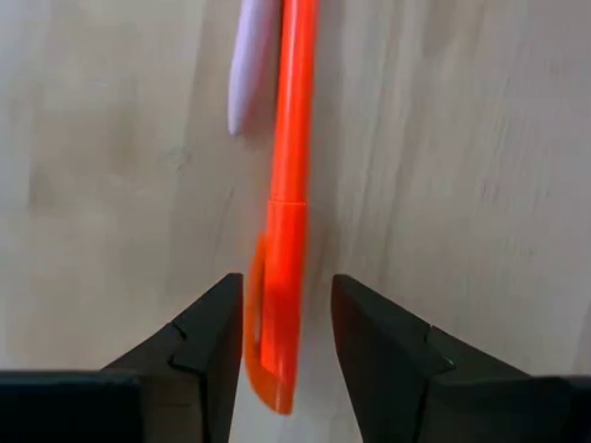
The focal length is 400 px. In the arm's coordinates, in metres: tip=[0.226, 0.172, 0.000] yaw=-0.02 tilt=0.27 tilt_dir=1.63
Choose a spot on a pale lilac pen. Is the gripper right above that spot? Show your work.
Pale lilac pen: at (249, 62)
Spot straight below the gripper: (294, 294)
Gap right in the image ≈ -0.011 m
Gap up in the image ≈ 0.061 m
Image right, in the arm's axes = (cos(yaw), sin(yaw)) = (cos(-0.02), sin(-0.02)) = (1.000, -0.020)
Image up, in the arm's axes = (-sin(yaw), cos(yaw)) = (0.020, 1.000)
Move = gap right × image right + gap up × image up = -0.011 × (1.000, -0.020) + 0.061 × (0.020, 1.000) = (-0.010, 0.061) m
Target = tip + move = (0.226, 0.172) + (-0.010, 0.061) = (0.216, 0.233) m
Length of the move = √((-0.010)² + 0.061²) = 0.062 m
Lined up (within 0.02 m)? 0.062 ≥ 0.02, so no
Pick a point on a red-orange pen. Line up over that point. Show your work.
Red-orange pen: at (286, 185)
Spot straight below the gripper: (294, 294)
Gap right in the image ≈ -0.003 m
Gap up in the image ≈ 0.029 m
Image right, in the arm's axes = (cos(yaw), sin(yaw)) = (cos(-0.02), sin(-0.02)) = (1.000, -0.020)
Image up, in the arm's axes = (-sin(yaw), cos(yaw)) = (0.020, 1.000)
Move = gap right × image right + gap up × image up = -0.003 × (1.000, -0.020) + 0.029 × (0.020, 1.000) = (-0.002, 0.029) m
Target = tip + move = (0.226, 0.172) + (-0.002, 0.029) = (0.224, 0.201) m
Length of the move = √((-0.002)² + 0.029²) = 0.029 m
Lined up before the move (within 0.02 m)? 0.029 ≥ 0.02, so no
